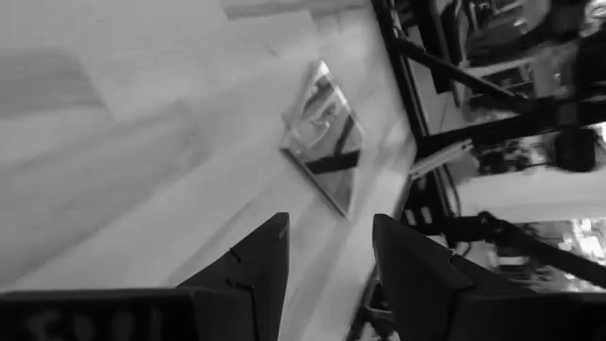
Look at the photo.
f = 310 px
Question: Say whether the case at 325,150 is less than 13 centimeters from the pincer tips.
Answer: nope

